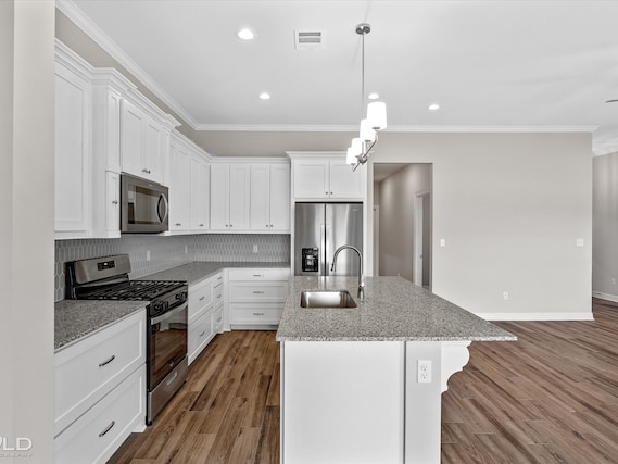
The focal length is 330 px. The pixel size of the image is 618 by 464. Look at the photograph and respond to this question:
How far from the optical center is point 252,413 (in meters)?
2.45

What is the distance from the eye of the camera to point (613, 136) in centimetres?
544

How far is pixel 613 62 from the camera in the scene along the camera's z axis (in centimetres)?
311

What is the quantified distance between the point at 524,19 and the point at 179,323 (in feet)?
11.5

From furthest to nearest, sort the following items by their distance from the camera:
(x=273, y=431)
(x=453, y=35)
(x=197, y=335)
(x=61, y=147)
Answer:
(x=197, y=335), (x=453, y=35), (x=273, y=431), (x=61, y=147)

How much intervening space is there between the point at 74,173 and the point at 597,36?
13.0 feet

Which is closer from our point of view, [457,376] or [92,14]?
[92,14]

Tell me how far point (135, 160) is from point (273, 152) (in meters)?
2.71

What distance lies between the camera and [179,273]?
12.2 feet

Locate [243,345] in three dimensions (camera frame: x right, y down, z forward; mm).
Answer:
(-762, 1318, 3876)

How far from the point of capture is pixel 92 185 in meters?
2.09

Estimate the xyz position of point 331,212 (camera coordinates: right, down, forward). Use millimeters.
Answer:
(293, -253, 4305)

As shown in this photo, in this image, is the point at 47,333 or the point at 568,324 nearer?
the point at 47,333

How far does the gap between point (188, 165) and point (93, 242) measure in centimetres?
158

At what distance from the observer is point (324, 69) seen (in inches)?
125

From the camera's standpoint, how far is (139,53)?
2906 millimetres

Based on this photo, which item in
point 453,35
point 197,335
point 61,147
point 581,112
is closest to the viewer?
point 61,147

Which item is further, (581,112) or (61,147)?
(581,112)

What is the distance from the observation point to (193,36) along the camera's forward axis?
2642 millimetres

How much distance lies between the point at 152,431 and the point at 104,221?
1.43 meters

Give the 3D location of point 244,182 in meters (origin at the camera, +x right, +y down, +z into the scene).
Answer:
(-0.89, -0.70, 4.62)

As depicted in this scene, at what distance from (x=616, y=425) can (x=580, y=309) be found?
10.7 ft

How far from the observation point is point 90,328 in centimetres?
163
